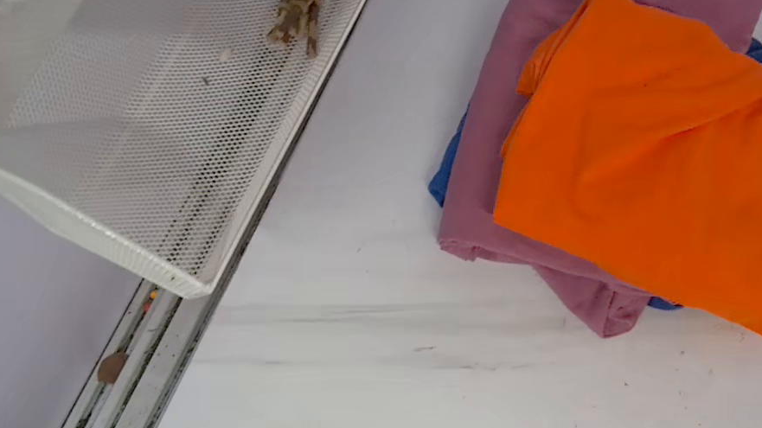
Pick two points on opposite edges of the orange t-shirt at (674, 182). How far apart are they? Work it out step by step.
Physical size ≈ 15.6 cm
Edge pixels: (631, 283), (731, 51)
Size in the image = √((731 − 631)² + (283 − 51)²) = 253 px
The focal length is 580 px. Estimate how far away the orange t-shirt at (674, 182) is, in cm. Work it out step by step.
Depth = focal length × physical size / size in the image = 580 × 15.6 / 253 = 35.8 cm
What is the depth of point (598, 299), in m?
0.419
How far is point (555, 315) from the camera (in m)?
0.438
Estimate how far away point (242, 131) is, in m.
0.356
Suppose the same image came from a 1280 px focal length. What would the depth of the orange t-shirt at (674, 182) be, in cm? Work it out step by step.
Depth = focal length × physical size / size in the image = 1280 × 15.6 / 253 = 78.9 cm
